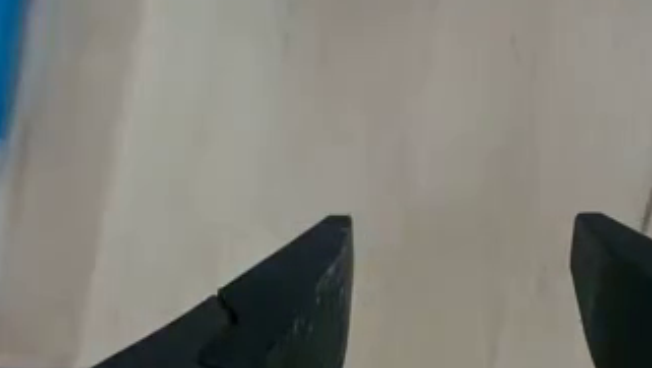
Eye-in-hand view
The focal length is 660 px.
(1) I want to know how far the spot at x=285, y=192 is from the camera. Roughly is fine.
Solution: Somewhere near 30 cm.
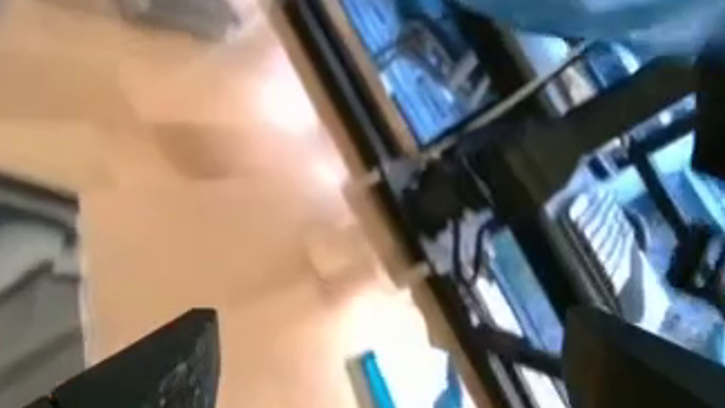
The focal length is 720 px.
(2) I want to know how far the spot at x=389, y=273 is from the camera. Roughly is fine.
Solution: Somewhere near 69 cm.
